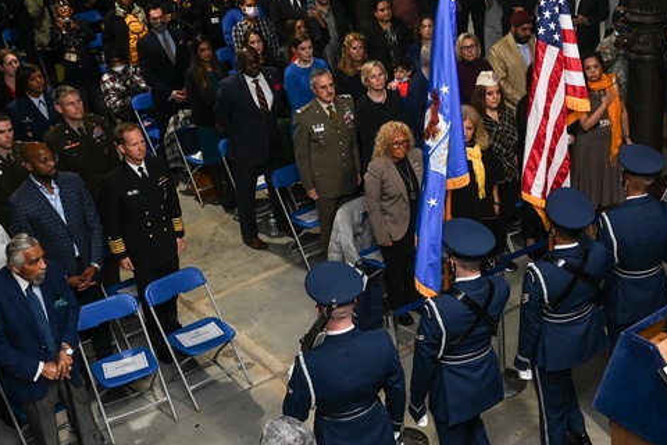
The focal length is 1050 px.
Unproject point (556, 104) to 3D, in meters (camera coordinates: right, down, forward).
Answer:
(1.55, -0.82, 7.19)

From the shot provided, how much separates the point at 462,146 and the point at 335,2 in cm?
511

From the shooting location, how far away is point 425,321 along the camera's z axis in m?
5.28

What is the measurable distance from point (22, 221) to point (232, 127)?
2.35 meters

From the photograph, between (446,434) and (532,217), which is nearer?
(446,434)

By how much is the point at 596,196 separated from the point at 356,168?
1910mm

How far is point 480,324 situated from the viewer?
5.35 m

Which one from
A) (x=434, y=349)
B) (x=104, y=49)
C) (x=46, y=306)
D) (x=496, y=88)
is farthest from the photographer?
(x=104, y=49)

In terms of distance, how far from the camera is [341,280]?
16.4ft

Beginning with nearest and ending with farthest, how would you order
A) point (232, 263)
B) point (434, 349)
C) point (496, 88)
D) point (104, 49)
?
point (434, 349)
point (496, 88)
point (232, 263)
point (104, 49)

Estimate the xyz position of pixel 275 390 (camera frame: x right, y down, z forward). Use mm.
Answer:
(-401, 1182, 7445)

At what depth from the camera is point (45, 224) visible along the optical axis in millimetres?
7098

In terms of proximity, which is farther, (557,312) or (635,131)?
(635,131)

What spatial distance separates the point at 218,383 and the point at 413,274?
5.35 feet

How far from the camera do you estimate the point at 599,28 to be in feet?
38.1

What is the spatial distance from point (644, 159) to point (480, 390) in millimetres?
1766

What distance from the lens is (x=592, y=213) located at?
5601mm

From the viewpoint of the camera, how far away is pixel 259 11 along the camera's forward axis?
35.4 ft

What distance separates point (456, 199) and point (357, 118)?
140cm

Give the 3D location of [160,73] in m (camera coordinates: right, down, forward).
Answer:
(-1.67, -1.45, 10.39)

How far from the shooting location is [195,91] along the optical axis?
955 cm

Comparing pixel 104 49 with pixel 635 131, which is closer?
pixel 635 131

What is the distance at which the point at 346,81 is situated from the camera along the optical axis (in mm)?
9331
